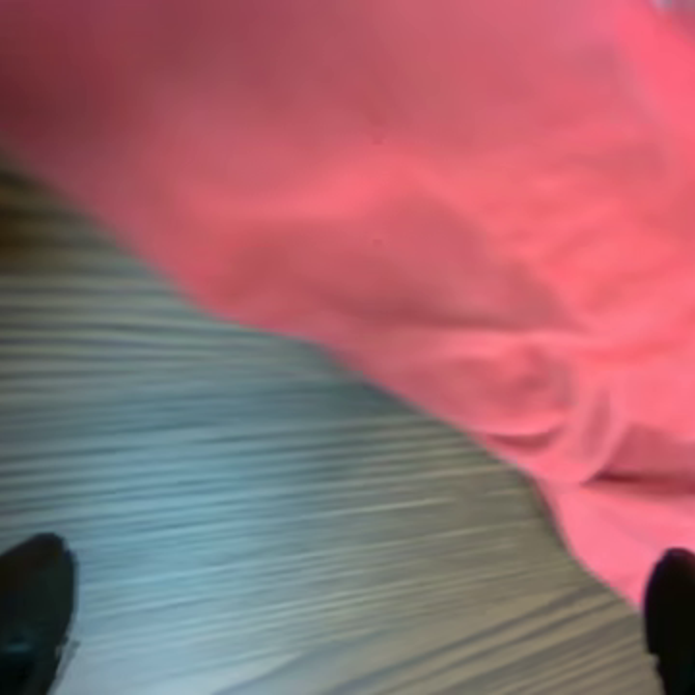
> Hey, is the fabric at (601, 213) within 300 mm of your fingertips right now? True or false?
True
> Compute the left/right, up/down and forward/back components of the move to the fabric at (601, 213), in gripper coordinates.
Right 66 mm, then up 30 mm, then forward 103 mm
